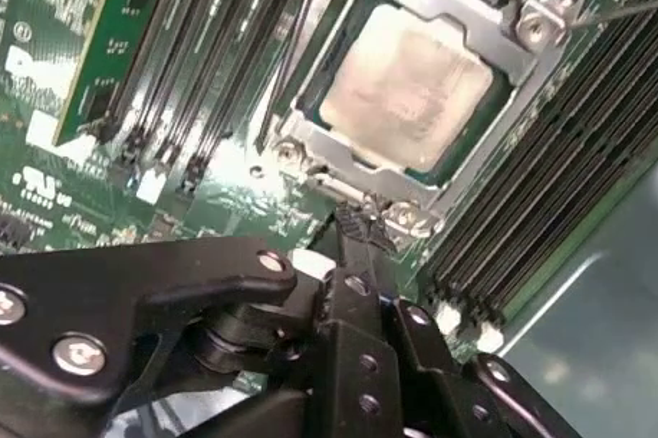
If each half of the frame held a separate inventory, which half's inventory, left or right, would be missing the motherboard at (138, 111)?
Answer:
right
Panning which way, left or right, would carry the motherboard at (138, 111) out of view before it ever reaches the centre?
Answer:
right
